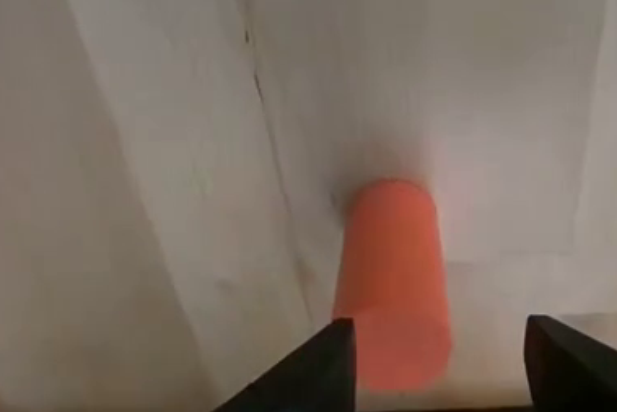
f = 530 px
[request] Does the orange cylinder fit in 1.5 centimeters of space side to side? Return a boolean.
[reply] False
